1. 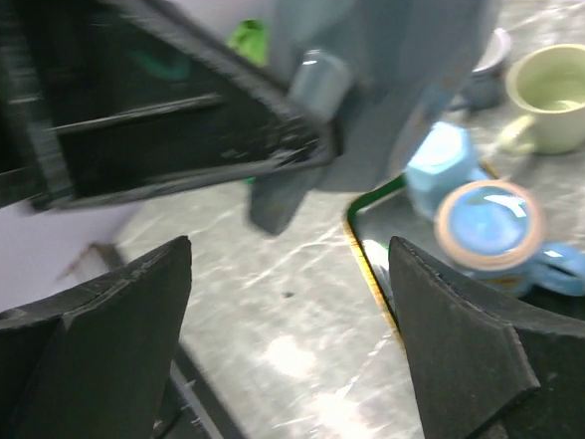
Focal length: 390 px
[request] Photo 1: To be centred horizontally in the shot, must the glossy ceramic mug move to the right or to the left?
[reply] Left
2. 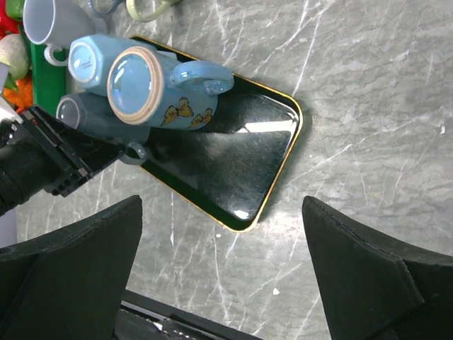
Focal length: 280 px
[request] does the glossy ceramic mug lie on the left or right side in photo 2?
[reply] Left
